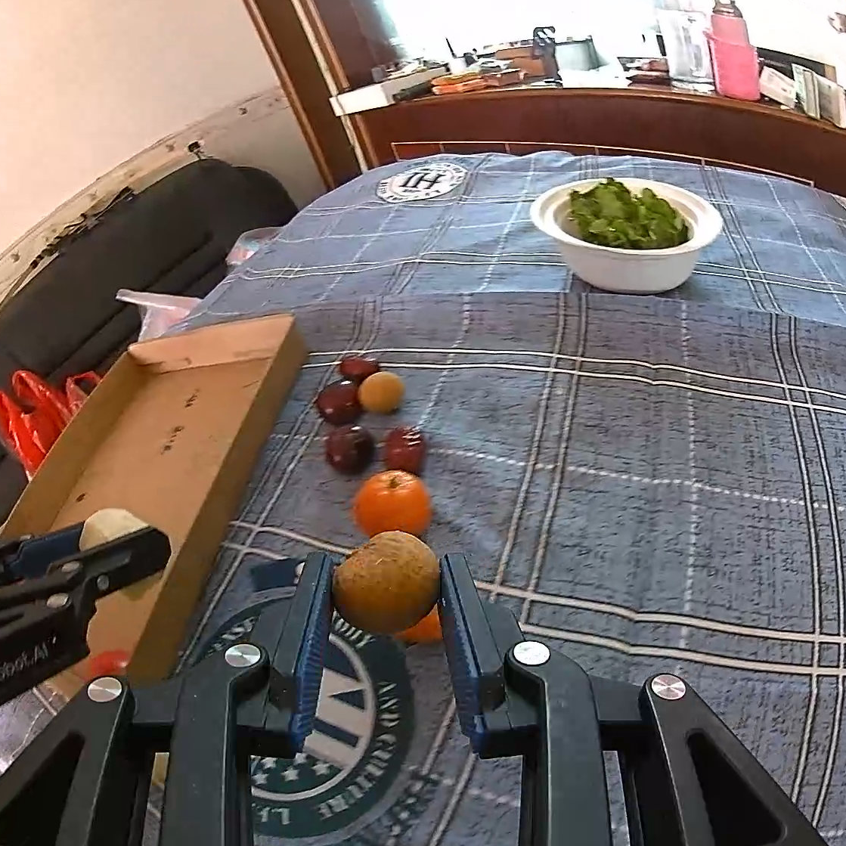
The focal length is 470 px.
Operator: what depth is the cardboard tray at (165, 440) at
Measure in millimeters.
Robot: 338 millimeters
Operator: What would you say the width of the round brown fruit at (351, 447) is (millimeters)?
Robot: 27 millimeters
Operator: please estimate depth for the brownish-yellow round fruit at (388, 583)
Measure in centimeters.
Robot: 10.4 centimeters
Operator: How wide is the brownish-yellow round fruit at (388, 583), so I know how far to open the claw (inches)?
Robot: 1.0 inches
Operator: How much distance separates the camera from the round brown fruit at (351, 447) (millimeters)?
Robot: 253 millimeters
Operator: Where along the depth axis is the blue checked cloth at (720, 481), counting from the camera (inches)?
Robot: 7.2 inches
